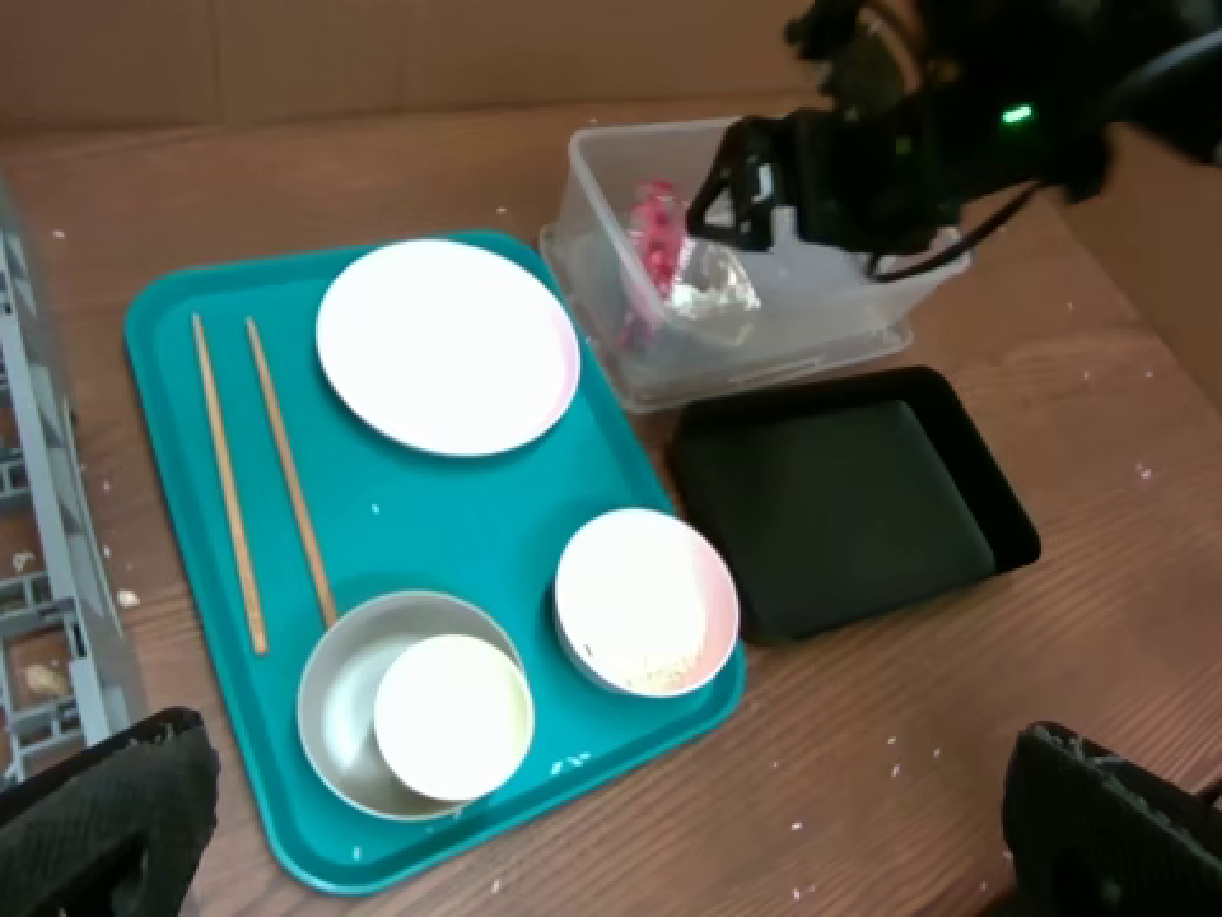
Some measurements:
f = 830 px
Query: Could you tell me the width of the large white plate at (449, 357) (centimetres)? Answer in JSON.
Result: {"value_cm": 18.3}
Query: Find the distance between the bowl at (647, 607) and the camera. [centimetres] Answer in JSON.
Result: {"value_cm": 53.7}
